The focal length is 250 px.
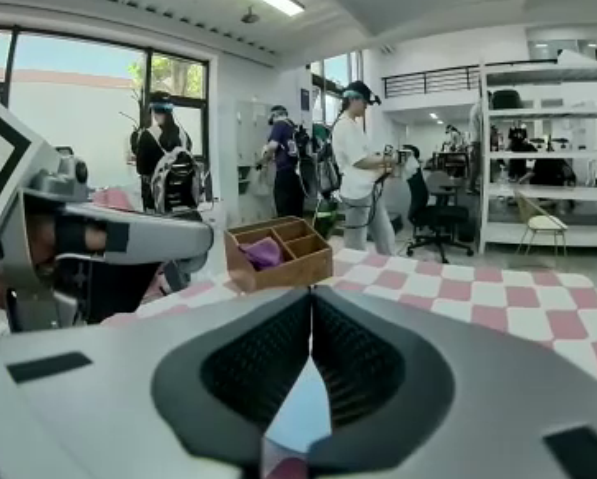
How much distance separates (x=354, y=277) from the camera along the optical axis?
0.578 m

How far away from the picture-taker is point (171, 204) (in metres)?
1.657

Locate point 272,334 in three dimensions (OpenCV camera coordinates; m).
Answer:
(-0.009, 0.035, 0.092)

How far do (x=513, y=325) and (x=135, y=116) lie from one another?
11.438ft

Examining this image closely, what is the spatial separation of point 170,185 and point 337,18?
9.602 feet

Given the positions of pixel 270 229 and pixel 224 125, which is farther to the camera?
pixel 224 125

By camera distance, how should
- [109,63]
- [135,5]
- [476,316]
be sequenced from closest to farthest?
[476,316], [135,5], [109,63]

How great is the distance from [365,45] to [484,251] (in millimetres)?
3030

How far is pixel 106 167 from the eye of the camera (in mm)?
2309

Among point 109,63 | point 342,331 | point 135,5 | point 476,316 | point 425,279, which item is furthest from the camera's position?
point 109,63

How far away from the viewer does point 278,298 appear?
0.105 m

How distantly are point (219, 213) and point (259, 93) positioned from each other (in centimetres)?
202.5

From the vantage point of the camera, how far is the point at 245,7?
6.717 ft

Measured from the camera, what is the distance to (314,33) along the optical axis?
277.1 centimetres

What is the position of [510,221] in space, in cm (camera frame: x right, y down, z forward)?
(239.0, -5.4, 229.4)

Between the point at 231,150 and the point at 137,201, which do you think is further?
the point at 231,150

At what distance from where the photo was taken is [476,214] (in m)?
2.356

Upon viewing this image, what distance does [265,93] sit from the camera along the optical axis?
3531 mm

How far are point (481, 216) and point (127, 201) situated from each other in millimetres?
3178

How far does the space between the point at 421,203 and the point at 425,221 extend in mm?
187

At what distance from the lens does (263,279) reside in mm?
481

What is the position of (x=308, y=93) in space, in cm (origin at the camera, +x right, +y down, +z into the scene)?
(16.6, -282.6, 424.0)

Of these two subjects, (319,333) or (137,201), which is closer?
(319,333)
